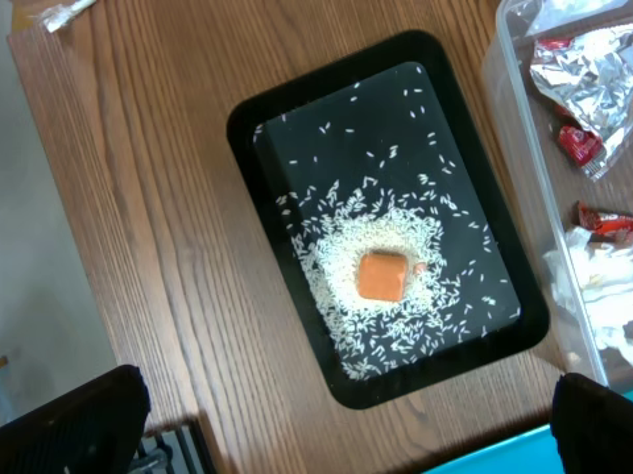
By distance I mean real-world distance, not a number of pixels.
measured distance the spot at [182, 128] to the spot at [78, 166] ... 10.8 cm.
distance from camera to the spot at [522, 62] ... 35.0 cm.
the spot at [418, 323] depth ... 37.3 cm.
viewer distance to the spot at [9, 86] ... 133.1 cm.
the spot at [182, 128] depth (from camera) ... 40.4 cm.
distance from camera to the spot at [437, 94] ... 36.4 cm.
camera depth of the spot at [78, 166] ... 42.1 cm.
